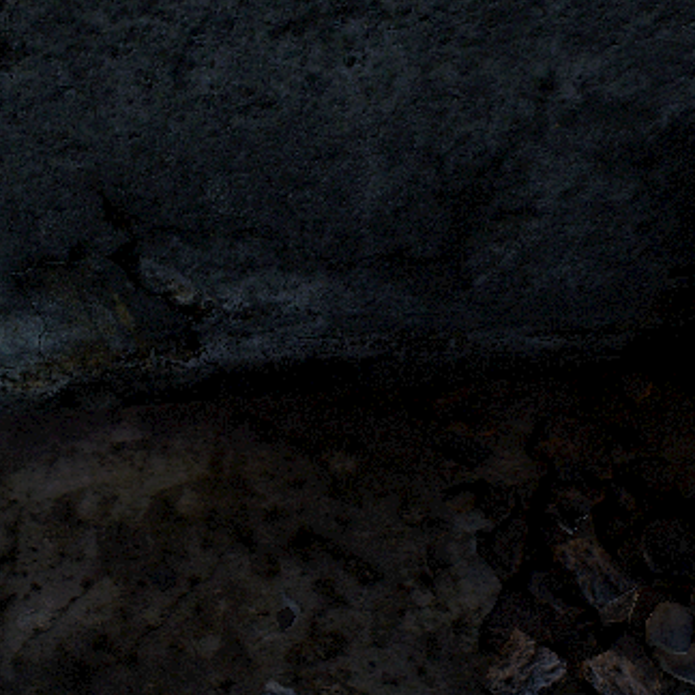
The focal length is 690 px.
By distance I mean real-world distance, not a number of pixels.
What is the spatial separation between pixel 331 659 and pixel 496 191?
2401 mm

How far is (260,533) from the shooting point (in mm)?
3652

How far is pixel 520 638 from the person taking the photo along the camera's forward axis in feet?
10.5

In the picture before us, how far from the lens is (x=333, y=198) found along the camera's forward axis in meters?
3.42

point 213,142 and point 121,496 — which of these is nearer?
point 213,142

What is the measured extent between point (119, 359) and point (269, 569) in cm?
153

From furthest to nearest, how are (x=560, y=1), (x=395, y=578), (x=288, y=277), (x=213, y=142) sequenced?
(x=288, y=277) > (x=395, y=578) > (x=213, y=142) > (x=560, y=1)

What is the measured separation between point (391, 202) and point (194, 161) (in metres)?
0.95

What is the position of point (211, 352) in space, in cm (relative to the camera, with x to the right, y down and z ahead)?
(-81, 5, 403)

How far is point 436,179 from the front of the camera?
3418 millimetres

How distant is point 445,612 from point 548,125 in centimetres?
233

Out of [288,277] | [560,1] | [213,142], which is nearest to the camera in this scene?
[560,1]

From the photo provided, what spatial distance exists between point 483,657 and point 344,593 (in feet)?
2.44

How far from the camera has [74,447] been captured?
404 cm

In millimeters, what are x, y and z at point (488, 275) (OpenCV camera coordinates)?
(743, -361, 3872)

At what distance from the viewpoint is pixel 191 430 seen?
4155 millimetres

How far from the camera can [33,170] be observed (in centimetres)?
313

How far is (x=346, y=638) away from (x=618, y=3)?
9.71 ft

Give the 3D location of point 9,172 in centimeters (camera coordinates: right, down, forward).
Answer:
(-153, -77, 312)

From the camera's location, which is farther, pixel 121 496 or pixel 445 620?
pixel 121 496

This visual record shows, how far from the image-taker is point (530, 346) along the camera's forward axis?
430 centimetres

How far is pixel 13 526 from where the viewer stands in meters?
3.64

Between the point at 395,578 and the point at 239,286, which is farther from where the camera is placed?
the point at 239,286
